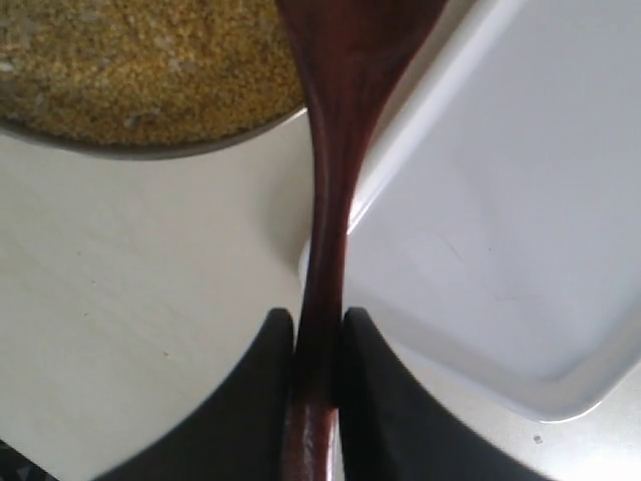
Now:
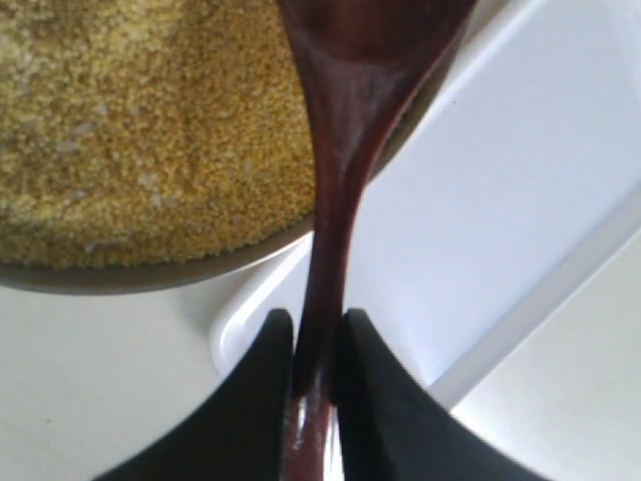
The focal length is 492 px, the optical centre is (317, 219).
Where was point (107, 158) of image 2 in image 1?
[125, 24]
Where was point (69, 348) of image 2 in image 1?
[177, 278]
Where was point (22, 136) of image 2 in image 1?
[52, 10]
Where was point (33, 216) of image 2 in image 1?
[68, 85]
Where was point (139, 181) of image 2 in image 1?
[156, 45]
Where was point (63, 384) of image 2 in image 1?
[177, 315]
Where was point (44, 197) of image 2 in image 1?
[74, 64]
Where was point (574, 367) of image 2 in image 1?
out of view
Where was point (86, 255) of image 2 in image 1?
[127, 130]
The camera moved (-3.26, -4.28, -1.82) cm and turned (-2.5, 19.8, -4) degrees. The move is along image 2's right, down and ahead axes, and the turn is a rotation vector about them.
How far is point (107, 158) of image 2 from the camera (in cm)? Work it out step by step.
Match in image 1: (125, 24)
Lens distortion: small
Corrected for the turn = (125, 24) rotated by (2.5, -19.8, 4) degrees = (-99, -74)
Parallax in y = -74 - 158 = -232 px
Pixels from centre = -74 - 219 = -293 px
Depth = (focal length * move down - pixels from centre * move ahead) / parallax = (492 * (-4.28) - (-293) * (-1.82)) / (-232) = (-2105.76 - 533.26) / (-232) = -2639.02 / (-232) = 11.4 cm
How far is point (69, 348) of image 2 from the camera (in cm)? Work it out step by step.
Match in image 1: (177, 278)
Lens distortion: small
Corrected for the turn = (177, 278) rotated by (2.5, -19.8, 4) degrees = (-39, 247)
Parallax in x = -39 - 69 = -108 px
Pixels from centre = -39 - 317 = -356 px
Depth = (focal length * move right - pixels from centre * move ahead) / parallax = (492 * (-3.26) - (-356) * (-1.82)) / (-108) = (-1603.92 - 647.92) / (-108) = -2251.84 / (-108) = 20.9 cm
